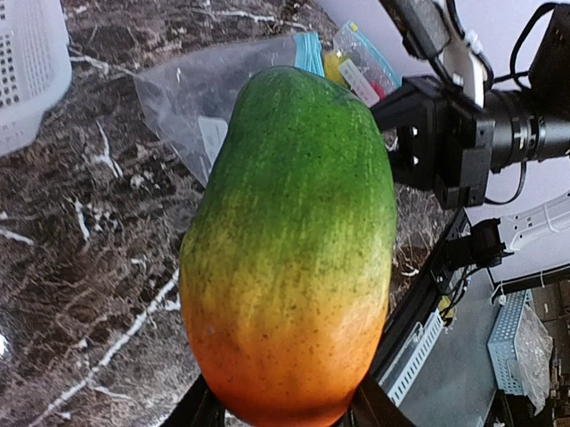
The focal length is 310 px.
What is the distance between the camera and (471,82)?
147 mm

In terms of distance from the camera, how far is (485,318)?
0.629 metres

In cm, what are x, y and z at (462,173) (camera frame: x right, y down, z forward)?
(10.8, -2.4, 15.5)

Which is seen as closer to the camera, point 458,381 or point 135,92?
point 135,92

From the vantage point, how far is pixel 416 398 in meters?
0.409

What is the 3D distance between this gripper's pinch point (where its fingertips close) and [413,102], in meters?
0.166

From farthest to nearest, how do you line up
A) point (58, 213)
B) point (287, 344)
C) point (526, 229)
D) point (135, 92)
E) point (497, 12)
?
1. point (497, 12)
2. point (526, 229)
3. point (135, 92)
4. point (58, 213)
5. point (287, 344)

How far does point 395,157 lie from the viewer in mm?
204

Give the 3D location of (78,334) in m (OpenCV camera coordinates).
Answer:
(-0.175, 0.105, 0.216)

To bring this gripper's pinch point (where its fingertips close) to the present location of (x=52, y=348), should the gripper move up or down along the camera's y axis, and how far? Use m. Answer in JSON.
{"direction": "down", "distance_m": 0.062}

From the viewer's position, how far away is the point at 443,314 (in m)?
0.515

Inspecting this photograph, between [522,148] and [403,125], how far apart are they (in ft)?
0.303

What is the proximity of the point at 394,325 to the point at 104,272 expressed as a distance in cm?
40.2

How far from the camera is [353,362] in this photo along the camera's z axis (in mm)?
66

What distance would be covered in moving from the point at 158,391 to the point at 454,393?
0.562 m

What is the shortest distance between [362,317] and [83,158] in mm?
303

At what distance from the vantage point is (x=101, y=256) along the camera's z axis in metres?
0.249

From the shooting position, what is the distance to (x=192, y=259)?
75 millimetres

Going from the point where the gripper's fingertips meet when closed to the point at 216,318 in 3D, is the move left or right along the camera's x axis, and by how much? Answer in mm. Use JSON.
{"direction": "left", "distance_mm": 17}

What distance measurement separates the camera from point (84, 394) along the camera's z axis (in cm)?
19.9

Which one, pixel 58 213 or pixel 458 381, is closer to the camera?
pixel 58 213

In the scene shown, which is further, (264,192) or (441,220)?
(441,220)

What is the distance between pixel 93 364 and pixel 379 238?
0.266 metres

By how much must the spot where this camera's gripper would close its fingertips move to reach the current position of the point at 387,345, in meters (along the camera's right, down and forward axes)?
(0.163, 0.142, 0.316)

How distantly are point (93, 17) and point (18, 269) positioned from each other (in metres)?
0.339

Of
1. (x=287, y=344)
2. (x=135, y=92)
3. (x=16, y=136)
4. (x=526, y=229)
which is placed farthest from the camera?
(x=526, y=229)

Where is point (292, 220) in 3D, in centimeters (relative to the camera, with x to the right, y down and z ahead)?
(0.3, 0.1, 6.9)
